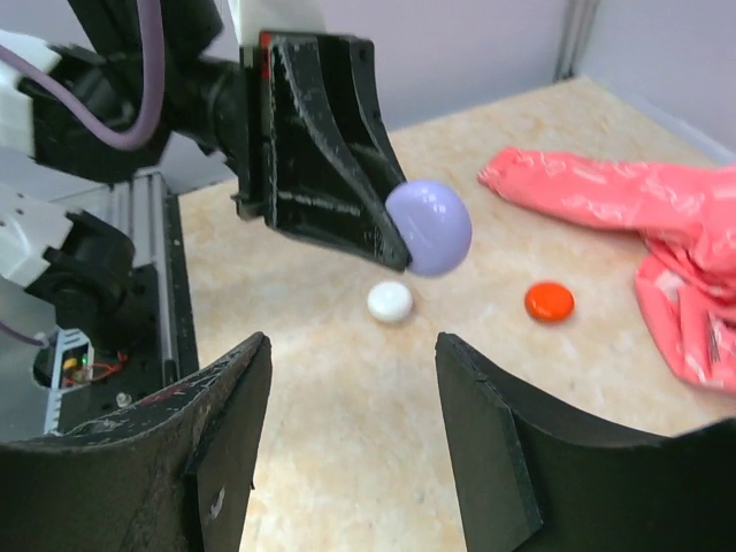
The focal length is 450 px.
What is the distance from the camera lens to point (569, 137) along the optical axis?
0.66m

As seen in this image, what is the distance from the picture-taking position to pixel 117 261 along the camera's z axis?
0.43 meters

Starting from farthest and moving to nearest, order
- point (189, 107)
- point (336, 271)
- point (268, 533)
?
point (336, 271)
point (268, 533)
point (189, 107)

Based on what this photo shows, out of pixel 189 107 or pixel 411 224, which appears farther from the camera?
pixel 189 107

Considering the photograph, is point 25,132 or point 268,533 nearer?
point 25,132

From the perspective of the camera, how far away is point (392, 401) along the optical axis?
43.1 cm

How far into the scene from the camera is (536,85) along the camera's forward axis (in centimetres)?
83.6

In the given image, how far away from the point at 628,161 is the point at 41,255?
27.18 inches

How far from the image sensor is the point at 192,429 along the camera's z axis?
0.256ft

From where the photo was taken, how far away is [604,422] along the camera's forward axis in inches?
3.03

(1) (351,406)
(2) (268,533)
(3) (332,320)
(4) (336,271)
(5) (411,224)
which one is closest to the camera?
(5) (411,224)

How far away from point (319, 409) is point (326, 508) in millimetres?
89

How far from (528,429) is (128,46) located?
0.945 ft

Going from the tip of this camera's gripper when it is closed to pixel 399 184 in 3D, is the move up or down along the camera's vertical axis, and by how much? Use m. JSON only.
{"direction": "up", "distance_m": 0.070}

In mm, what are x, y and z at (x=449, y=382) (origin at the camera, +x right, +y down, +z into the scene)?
(23, 29, 128)

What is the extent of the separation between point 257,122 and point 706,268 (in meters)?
0.45

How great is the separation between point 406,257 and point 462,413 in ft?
0.38

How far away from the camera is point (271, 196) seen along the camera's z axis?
241mm

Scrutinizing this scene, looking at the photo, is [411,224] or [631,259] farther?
[631,259]

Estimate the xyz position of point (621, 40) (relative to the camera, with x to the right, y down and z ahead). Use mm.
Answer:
(401, -378, 704)

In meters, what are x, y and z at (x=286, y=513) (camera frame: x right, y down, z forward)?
(-0.068, 0.197, 0.377)

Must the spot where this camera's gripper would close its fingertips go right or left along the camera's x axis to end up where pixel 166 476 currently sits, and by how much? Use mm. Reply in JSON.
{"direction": "left", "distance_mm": 27}

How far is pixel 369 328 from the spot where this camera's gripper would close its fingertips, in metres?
0.34

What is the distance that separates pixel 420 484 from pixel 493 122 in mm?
556

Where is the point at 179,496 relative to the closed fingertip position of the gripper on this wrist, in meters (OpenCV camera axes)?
(-0.027, 0.015, -0.076)

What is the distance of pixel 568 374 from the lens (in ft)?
1.41

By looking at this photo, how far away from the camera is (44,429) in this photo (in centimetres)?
44.4
